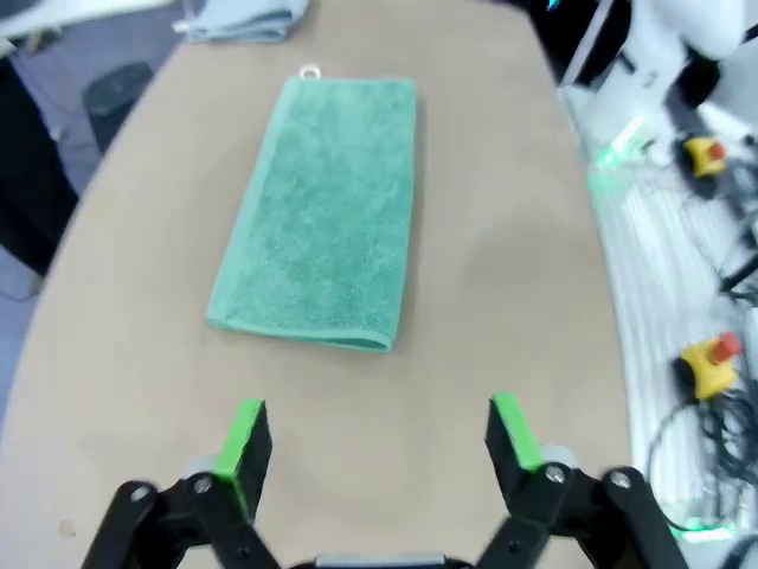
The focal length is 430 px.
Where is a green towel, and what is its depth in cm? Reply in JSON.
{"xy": [312, 272], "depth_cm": 38.9}
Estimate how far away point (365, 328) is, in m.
0.355
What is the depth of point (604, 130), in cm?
70.1
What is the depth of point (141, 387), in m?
0.323
